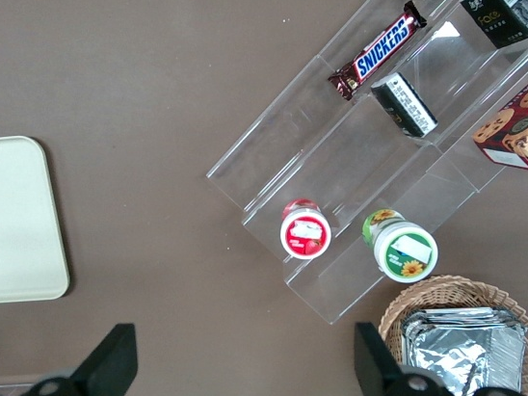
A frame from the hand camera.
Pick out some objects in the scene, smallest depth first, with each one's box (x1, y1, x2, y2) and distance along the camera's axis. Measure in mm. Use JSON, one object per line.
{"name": "white jar green label", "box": [362, 209, 437, 282], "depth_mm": 342}
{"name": "small black box", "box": [372, 72, 437, 138], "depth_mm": 401}
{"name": "white jar red label", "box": [280, 199, 331, 259], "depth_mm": 405}
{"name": "brown candy bar", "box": [329, 1, 427, 100], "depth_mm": 492}

